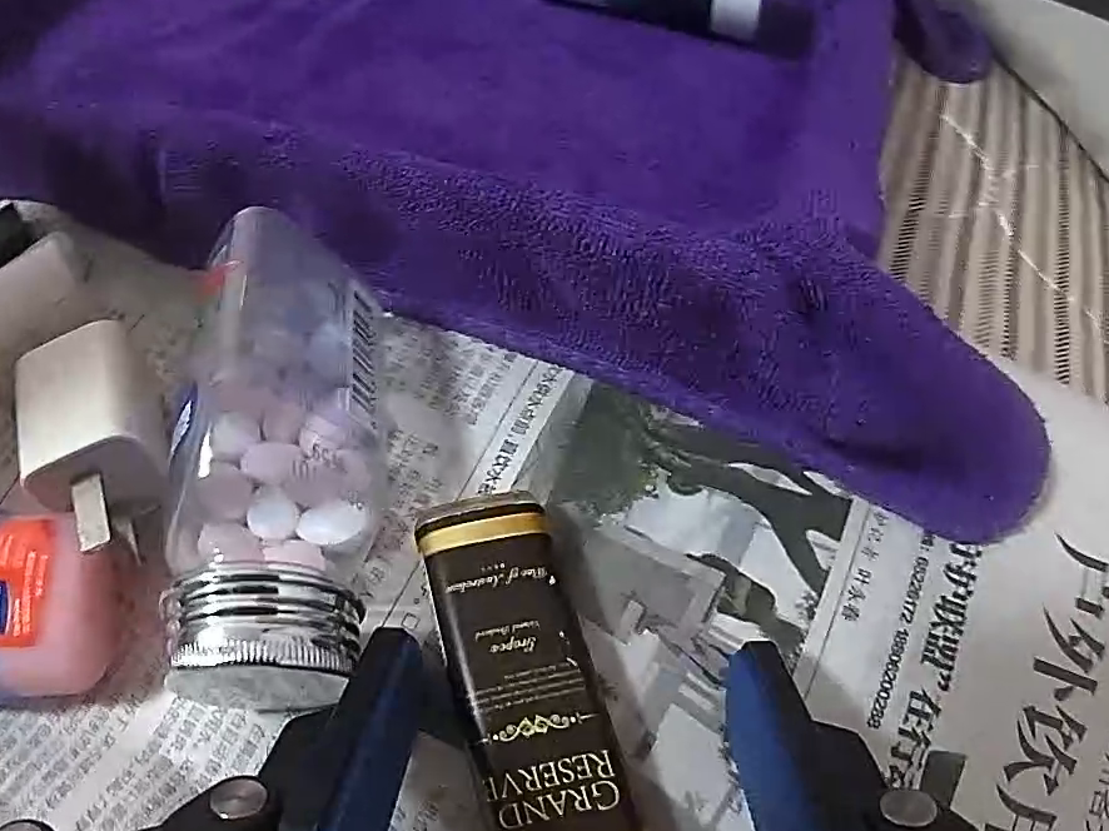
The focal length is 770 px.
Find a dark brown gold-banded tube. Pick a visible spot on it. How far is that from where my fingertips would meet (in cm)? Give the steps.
Where the fingertips would meet: pixel (581, 673), depth ≈ 12.9 cm
Dark brown gold-banded tube: pixel (547, 735), depth ≈ 11.0 cm
Forward = object depth - fingertip depth = 11.0 - 12.9 = -1.9 cm
Right of the fingertips ≈ -0.5 cm
Down from the fingertips ≈ 0.4 cm
Total distance = sqrt(forward^2 + right^2 + down^2) = sqrt((-1.9)^2 + (-0.5)^2 + 0.4^2) = 2.0 cm
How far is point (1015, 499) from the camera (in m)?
0.129
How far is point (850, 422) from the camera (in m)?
0.128
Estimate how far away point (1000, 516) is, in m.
0.130
